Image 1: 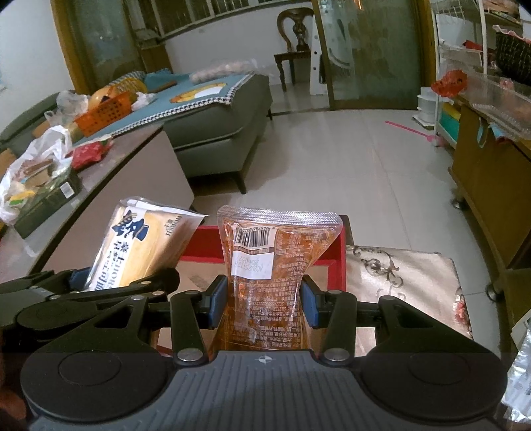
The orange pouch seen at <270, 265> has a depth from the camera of fourteen centimetres.
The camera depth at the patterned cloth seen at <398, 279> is twenty-nine centimetres.
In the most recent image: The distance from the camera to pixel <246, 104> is eighty-four centimetres.
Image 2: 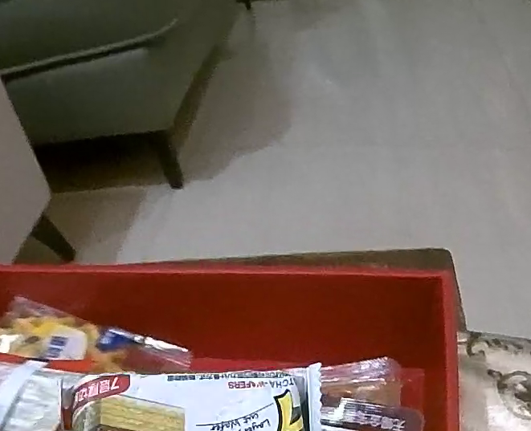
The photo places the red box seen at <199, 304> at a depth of twenty-nine centimetres.
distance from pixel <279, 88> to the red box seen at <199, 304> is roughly ninety-five centimetres
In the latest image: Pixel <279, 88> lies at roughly one hundred nineteen centimetres from the camera.
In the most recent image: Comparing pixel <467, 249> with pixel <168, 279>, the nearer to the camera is pixel <168, 279>.
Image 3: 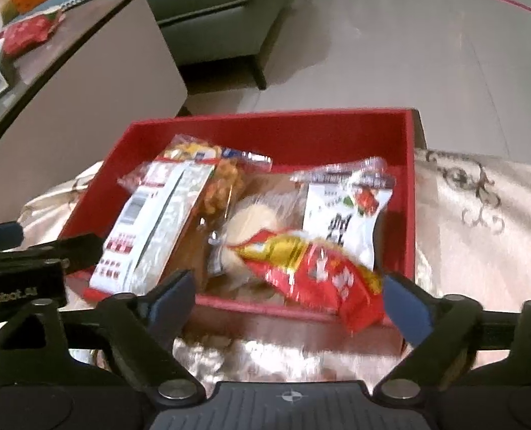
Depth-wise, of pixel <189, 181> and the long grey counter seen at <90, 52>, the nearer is pixel <189, 181>.
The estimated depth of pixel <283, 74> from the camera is ninety-nine centimetres.
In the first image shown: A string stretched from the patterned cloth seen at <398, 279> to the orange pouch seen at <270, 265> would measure twenty-three centimetres.
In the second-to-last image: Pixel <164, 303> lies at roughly twenty-nine centimetres from the camera.
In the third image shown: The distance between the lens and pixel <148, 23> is sixty-five centimetres.
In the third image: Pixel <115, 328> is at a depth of eight centimetres.
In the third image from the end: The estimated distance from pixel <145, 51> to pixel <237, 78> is two hundred twenty-five centimetres.
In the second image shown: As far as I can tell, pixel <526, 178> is eighty-six centimetres from the camera.
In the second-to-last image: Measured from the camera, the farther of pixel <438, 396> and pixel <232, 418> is pixel <438, 396>.
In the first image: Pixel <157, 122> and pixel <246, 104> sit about thirty-three centimetres from each other.
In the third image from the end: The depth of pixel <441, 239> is sixty-one centimetres.
